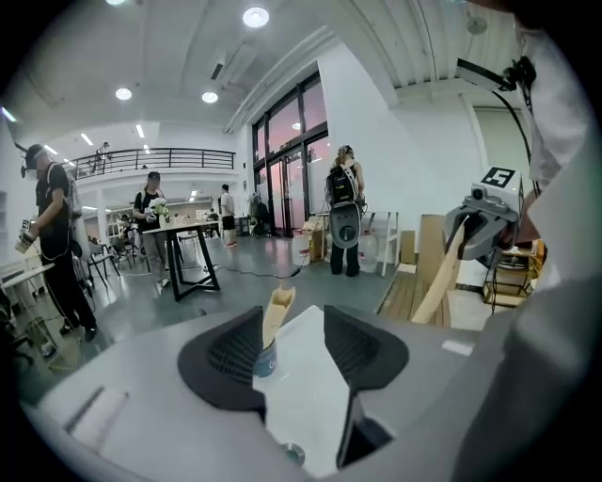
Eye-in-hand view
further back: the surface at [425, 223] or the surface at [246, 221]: The surface at [246, 221].
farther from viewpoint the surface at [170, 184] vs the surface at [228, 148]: The surface at [228, 148].
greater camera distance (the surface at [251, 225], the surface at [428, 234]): The surface at [251, 225].
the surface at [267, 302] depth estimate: 1.25 metres.
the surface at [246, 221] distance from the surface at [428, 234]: 5.67 metres.
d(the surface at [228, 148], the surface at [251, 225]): 3.71 metres.
